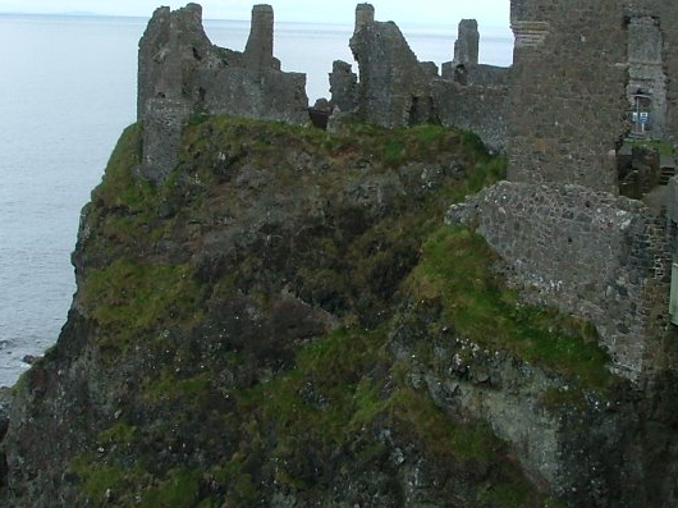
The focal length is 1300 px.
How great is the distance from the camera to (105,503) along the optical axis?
122 ft

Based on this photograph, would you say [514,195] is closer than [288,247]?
Yes

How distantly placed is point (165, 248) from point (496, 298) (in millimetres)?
16512

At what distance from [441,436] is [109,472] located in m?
14.0

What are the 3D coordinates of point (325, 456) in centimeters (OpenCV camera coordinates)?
(-31, 490, 3214)

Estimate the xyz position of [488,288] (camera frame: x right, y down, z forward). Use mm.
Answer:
(3228, 752, 28184)

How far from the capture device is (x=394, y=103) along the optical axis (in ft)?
127

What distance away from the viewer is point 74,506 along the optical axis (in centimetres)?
3843

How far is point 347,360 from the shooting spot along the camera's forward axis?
1347 inches

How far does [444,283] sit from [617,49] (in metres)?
6.36

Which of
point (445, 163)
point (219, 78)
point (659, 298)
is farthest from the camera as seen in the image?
point (219, 78)

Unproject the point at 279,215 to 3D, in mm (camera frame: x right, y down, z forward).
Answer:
(-1718, -1124, 38236)

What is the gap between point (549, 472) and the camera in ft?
83.2

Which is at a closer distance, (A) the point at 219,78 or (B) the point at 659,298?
(B) the point at 659,298

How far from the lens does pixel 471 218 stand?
2961cm

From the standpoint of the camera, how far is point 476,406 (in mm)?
26946

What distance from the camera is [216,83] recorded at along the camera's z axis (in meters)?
44.6

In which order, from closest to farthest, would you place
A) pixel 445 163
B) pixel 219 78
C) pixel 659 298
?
pixel 659 298 → pixel 445 163 → pixel 219 78

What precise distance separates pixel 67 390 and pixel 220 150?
895 cm

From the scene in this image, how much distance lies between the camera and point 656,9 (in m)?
27.5

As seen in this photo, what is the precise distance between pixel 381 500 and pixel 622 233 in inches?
298

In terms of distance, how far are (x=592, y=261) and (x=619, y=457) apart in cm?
384
